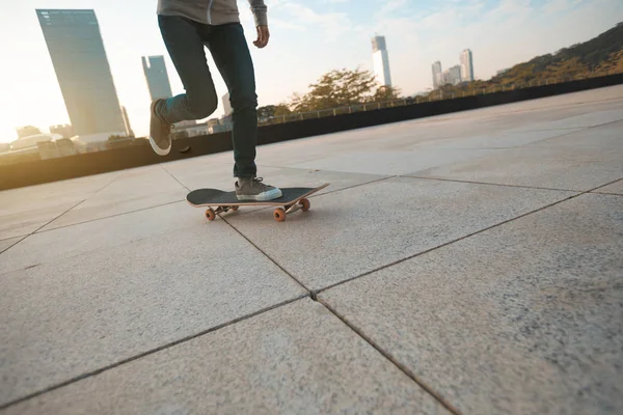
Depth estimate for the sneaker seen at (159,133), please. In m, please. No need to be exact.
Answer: About 2.2 meters
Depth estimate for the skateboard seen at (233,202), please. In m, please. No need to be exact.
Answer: About 2.0 meters
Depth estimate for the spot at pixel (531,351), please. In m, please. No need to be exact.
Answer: About 0.9 meters
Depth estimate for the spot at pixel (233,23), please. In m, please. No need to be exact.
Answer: About 1.9 meters
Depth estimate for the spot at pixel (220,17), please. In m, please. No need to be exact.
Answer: About 1.9 meters
